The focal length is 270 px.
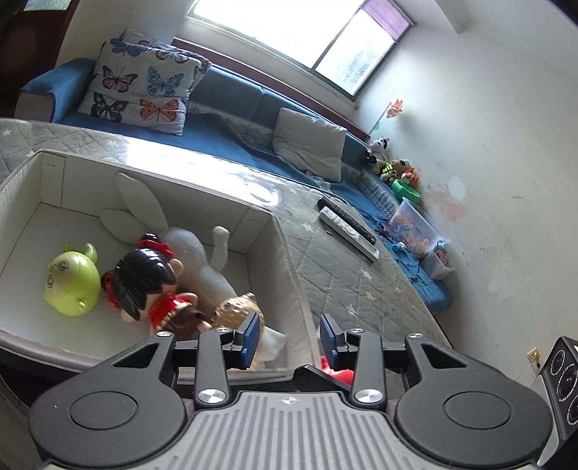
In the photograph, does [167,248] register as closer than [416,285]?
Yes

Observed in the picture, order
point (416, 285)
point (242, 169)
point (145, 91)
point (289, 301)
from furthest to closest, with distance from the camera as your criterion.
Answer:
point (416, 285) > point (145, 91) > point (242, 169) > point (289, 301)

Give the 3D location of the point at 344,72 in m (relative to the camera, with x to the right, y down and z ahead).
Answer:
(0.571, -1.963, 2.367)

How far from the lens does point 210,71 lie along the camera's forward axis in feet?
4.312

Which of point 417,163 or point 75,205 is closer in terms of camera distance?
point 75,205

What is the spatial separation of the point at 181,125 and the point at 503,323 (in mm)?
2319

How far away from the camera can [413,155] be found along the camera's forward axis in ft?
6.739

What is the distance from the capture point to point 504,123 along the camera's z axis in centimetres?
137.7

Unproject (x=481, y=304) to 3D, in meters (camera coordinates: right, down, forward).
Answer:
(1.331, 0.352, 1.519)

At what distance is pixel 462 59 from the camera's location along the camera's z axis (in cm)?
157.9

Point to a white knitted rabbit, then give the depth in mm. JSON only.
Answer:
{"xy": [187, 245], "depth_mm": 215}

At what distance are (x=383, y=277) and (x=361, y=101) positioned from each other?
275.0 centimetres

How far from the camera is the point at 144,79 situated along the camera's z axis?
98.3 centimetres

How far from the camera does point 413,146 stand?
80.89 inches

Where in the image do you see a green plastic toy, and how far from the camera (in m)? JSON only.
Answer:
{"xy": [70, 285], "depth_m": 0.134}

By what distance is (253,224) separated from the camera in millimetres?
294

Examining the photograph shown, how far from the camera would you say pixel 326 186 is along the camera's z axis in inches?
69.70

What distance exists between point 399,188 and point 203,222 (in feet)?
6.331

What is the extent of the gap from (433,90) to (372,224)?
5.009 ft
